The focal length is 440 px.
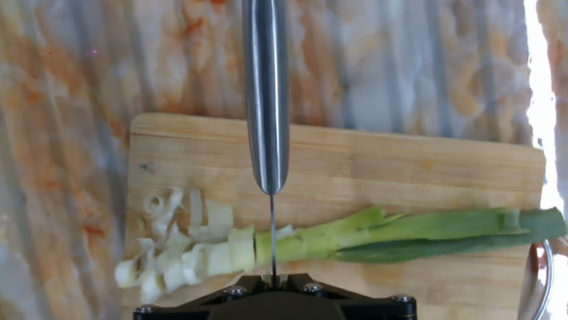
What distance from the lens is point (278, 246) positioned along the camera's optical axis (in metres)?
0.350

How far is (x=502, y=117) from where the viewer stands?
1.232ft

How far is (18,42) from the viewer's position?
0.347m

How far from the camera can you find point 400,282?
0.365 metres

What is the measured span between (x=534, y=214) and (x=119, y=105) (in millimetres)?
351

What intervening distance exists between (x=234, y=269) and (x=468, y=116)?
23.3 centimetres

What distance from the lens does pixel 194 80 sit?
1.175 ft

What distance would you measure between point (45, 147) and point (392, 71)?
293mm

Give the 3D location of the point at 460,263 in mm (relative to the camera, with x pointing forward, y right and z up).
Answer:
(367, 148, -87)

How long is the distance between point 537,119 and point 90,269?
1.318 feet

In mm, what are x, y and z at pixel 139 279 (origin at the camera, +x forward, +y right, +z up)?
(344, -114, -95)

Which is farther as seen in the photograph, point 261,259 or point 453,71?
point 453,71

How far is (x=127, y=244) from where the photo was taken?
1.152 ft

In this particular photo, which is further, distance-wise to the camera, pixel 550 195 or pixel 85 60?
pixel 550 195

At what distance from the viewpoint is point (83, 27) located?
1.145 feet

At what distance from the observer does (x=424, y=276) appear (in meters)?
0.367

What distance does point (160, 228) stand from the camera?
1.137 feet

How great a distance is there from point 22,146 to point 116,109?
0.269 feet

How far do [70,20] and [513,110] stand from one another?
372 millimetres

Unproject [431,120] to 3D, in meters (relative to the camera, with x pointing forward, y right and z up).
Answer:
(0.372, 0.125, 0.033)

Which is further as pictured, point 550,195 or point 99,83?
point 550,195
